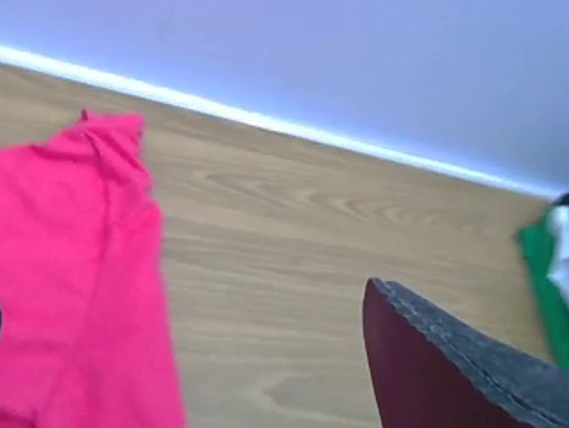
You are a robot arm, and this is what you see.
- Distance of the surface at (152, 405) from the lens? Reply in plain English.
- Its depth is about 16 inches.
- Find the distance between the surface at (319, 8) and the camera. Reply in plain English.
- Somewhere near 21 inches.
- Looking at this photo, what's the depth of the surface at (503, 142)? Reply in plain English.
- Looks like 27 inches.
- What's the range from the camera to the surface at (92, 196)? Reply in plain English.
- 18 inches from the camera.
